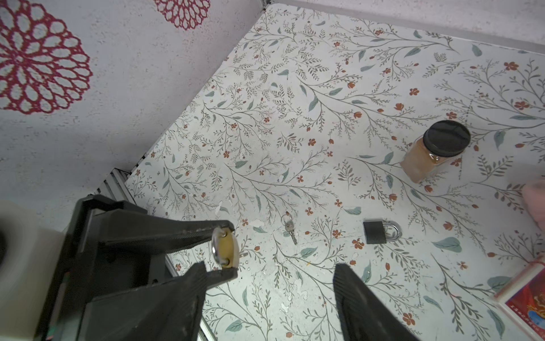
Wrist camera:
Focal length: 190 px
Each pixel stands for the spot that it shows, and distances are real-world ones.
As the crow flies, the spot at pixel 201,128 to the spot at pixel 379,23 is 20 inches.
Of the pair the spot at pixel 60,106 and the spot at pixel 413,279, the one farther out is the spot at pixel 60,106.
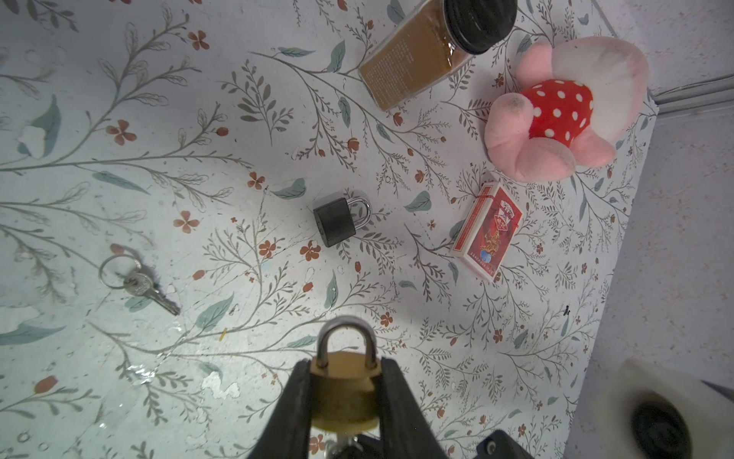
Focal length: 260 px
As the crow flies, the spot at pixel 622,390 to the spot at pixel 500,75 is 12 inches.
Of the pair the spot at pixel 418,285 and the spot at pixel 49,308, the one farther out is the spot at pixel 418,285.
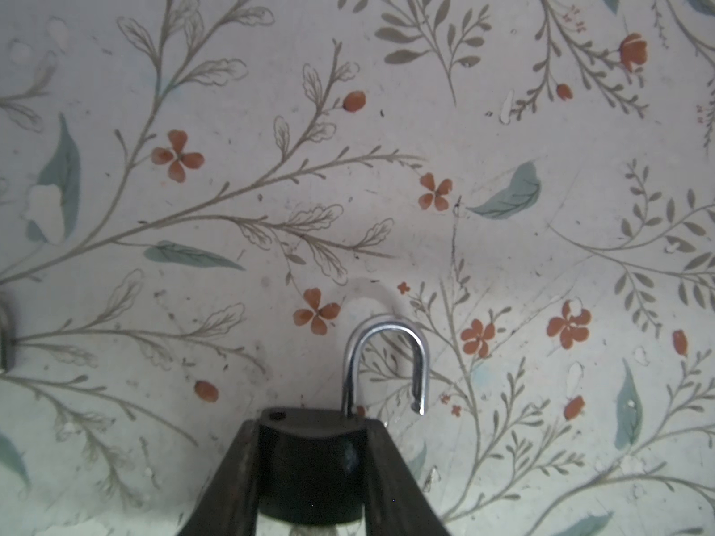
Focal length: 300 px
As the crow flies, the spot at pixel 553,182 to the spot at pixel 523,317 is 2 inches.
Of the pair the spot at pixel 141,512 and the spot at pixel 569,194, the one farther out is the spot at pixel 569,194.
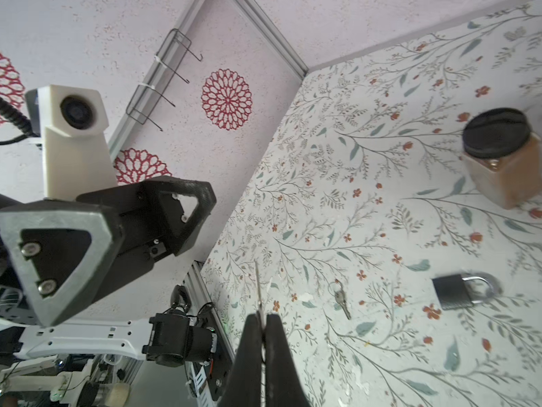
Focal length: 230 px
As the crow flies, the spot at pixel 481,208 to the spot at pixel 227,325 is 20 inches.
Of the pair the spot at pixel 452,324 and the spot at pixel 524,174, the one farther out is the spot at pixel 452,324.
